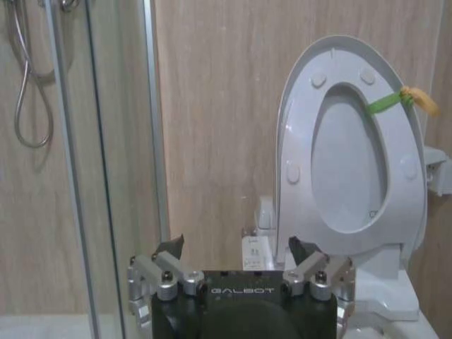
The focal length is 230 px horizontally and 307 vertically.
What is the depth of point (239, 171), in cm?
93.6
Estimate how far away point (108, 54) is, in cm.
64.8
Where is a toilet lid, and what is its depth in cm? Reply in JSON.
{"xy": [350, 197], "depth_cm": 65.4}
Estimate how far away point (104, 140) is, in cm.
60.4
